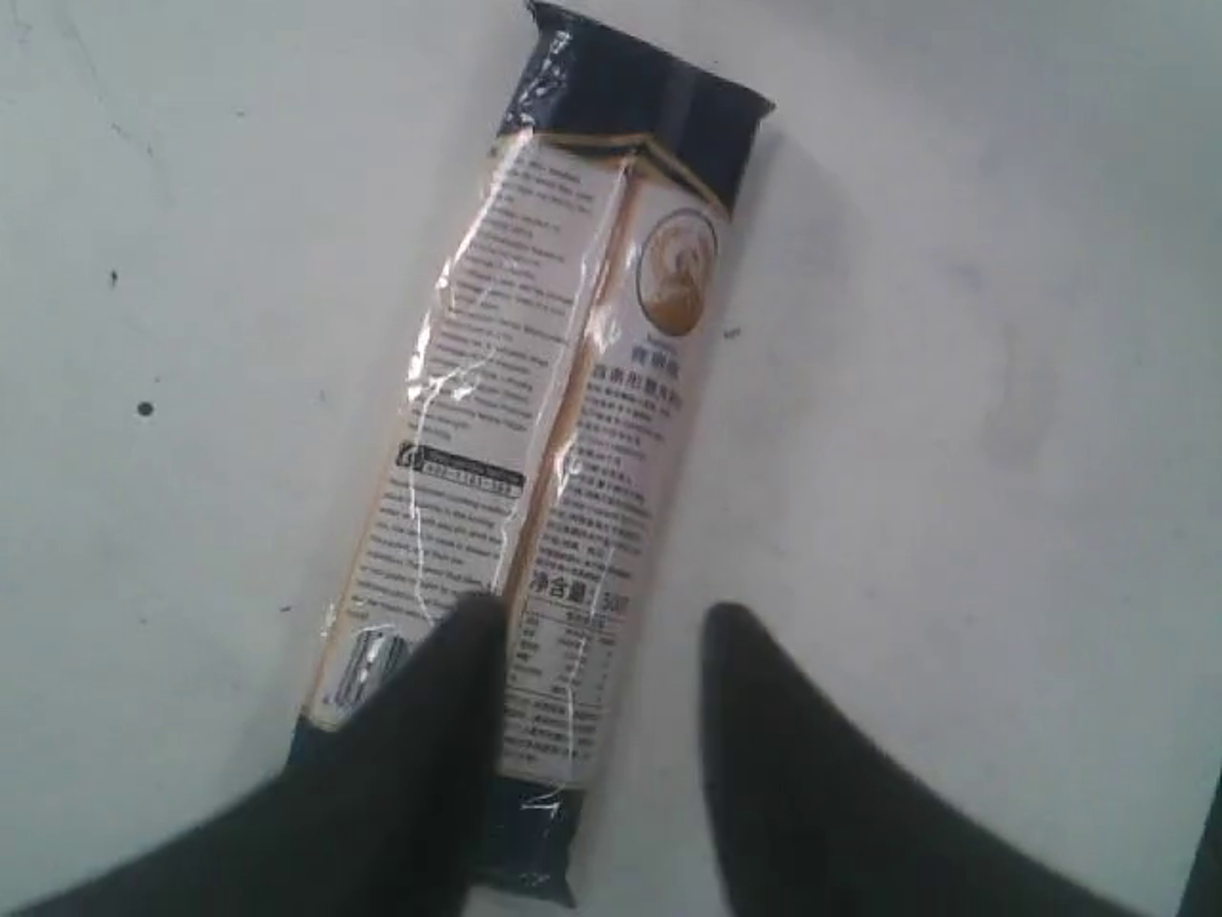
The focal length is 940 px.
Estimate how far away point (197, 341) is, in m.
0.302
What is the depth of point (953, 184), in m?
0.394
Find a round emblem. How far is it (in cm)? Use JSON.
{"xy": [673, 264], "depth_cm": 31.8}
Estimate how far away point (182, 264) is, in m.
0.304
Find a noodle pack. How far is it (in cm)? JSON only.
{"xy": [554, 440], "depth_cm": 29.6}
